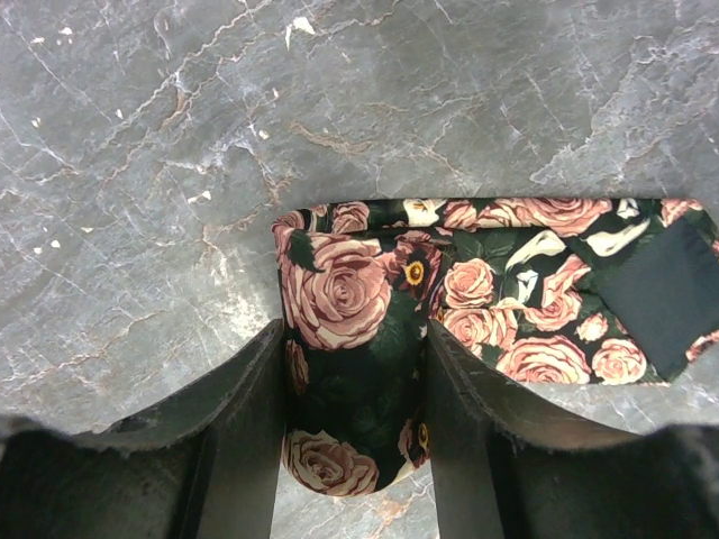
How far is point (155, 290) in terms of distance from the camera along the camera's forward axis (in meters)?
0.189

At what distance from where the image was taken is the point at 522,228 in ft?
0.608

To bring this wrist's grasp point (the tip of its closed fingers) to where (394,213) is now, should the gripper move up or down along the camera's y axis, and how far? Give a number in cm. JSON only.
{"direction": "up", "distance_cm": 4.0}

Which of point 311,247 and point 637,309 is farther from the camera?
point 637,309

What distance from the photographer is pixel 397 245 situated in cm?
11.6

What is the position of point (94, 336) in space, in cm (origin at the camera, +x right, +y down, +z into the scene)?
(-10.4, 2.6, 19.0)

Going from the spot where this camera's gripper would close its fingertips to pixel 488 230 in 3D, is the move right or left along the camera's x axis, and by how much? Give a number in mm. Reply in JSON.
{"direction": "right", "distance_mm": 50}

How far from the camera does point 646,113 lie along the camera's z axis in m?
0.189

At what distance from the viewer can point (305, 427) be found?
122 mm

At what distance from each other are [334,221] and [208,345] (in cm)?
7.3

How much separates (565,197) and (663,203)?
0.125 ft

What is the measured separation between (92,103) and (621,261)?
0.209m

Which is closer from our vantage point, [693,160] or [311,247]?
[311,247]

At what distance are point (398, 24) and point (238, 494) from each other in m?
0.166

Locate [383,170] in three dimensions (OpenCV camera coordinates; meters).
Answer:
(0.009, -0.038, 0.187)

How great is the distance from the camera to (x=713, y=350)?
0.672ft

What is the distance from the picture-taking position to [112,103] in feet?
0.585

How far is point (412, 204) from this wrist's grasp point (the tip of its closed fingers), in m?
0.061

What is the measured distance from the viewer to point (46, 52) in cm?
17.4

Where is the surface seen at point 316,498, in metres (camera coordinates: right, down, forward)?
(-0.018, 0.097, 0.205)

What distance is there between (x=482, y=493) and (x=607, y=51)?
0.180m

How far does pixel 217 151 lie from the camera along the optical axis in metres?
0.183

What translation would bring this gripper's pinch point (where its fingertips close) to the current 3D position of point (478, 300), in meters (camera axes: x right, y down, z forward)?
(0.047, -0.007, 0.037)

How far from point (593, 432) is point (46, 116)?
20.1 cm
